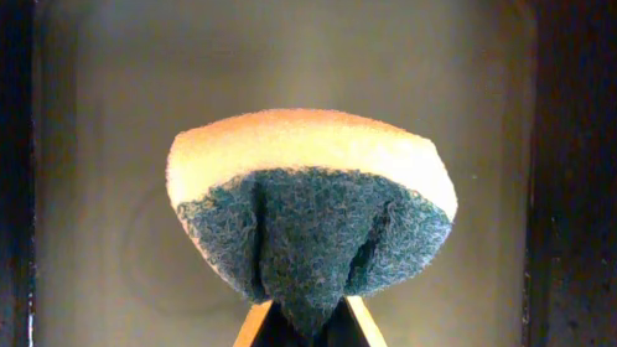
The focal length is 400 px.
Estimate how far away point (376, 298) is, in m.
0.145
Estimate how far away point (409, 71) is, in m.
0.143
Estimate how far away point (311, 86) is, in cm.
14.4
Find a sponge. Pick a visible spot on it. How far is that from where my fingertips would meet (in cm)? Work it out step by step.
Where the fingertips would meet: at (311, 307), depth ≈ 9.5 cm
Sponge: at (311, 195), depth ≈ 6.8 cm
Forward = object depth - fingertip depth = 6.8 - 9.5 = -2.7 cm
Right of the fingertips ≈ 0.0 cm
Down from the fingertips ≈ -2.9 cm
Straight-line distance = sqrt(forward^2 + right^2 + down^2) = sqrt((-2.7)^2 + 0.0^2 + (-2.9)^2) = 4.0 cm
